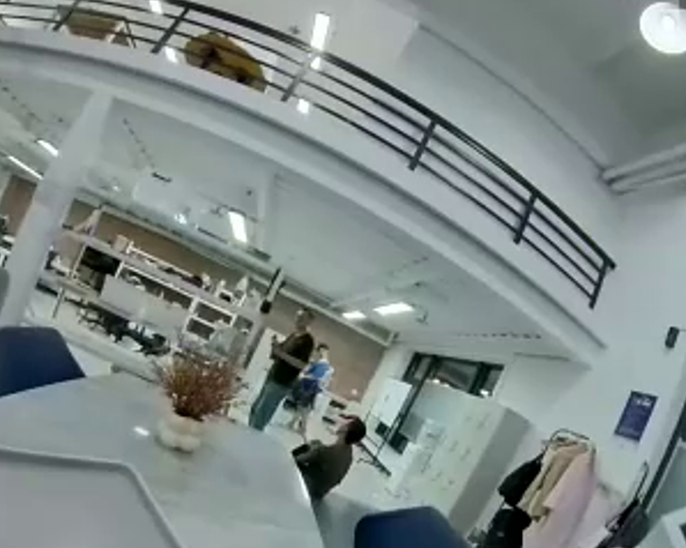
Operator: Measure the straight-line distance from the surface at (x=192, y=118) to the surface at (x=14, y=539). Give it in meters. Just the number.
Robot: 3.12
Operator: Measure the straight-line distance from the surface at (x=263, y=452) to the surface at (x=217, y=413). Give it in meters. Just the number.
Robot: 0.28
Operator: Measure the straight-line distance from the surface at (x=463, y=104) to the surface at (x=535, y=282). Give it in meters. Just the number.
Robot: 1.97
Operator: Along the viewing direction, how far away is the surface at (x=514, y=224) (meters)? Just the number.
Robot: 3.56
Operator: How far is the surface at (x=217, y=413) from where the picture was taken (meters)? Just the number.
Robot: 0.68
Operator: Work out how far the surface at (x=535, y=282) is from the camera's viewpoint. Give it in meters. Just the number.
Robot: 3.20
